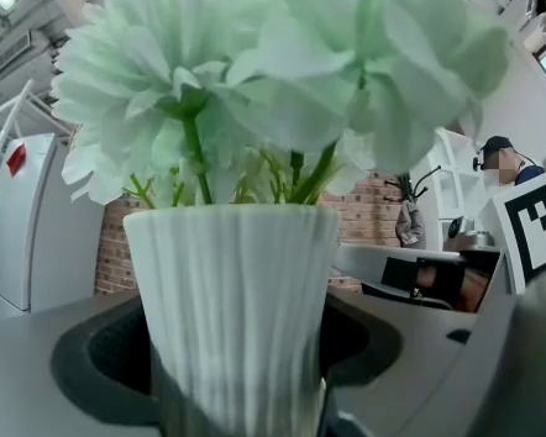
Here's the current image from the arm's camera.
Input: Tell me how far into the scene the point at (x=353, y=216) sits, measured from the camera. Reply in plain English.
Output: Its depth is about 48.1 in.
Input: Need to know how much deeper the point at (x=387, y=188) is than the point at (x=78, y=212). Reply in plain English.
Output: 24.7 in behind.
Input: Is it the point at (x=389, y=259) or the point at (x=78, y=249) that's farther from the camera? Reply in plain English.
Output: The point at (x=78, y=249) is more distant.
Input: Tell me the distance between the camera and the point at (x=104, y=274). Reply in plain English.
Output: 35.6 in or so.
Input: From this vantage point, how far off is the point at (x=356, y=204)? Reply in plain English.
Output: I'd estimate 48.7 in.
